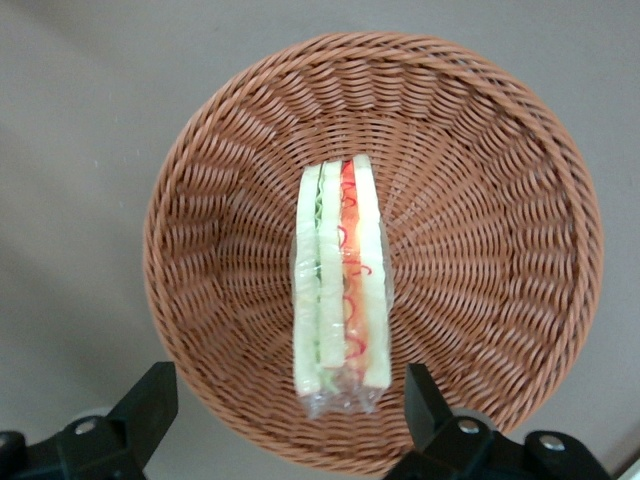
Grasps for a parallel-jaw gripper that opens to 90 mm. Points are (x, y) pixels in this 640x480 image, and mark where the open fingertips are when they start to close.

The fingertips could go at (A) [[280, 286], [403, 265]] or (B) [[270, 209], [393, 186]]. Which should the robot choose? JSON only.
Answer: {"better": "A", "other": "off_balance"}

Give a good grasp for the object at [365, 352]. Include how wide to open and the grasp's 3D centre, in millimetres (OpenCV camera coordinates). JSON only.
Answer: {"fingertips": [[277, 280], [409, 266]], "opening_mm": 74, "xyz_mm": [11, 16, 217]}

